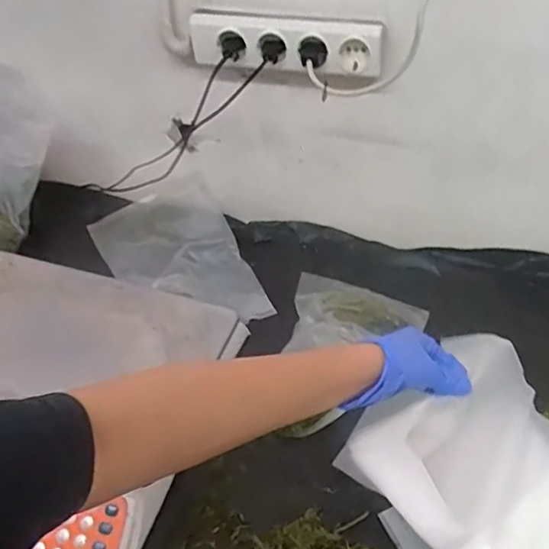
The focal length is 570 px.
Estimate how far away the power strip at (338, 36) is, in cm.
71.3
